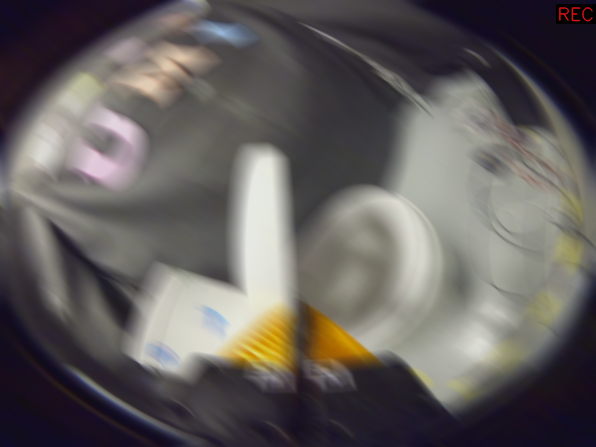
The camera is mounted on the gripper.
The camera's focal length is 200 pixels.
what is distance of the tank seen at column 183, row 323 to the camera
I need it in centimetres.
32.0
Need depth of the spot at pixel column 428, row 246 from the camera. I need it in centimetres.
20.4
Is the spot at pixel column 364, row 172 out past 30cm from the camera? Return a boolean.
True
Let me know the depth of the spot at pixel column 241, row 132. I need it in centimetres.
58.7
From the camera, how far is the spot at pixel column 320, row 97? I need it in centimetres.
62.1
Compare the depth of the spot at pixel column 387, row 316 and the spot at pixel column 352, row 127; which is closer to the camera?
spot at pixel column 387, row 316
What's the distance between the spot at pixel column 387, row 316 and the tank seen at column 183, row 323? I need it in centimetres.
37.8
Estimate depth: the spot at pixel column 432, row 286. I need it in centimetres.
18.6
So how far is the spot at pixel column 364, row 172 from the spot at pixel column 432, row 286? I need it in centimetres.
66.7
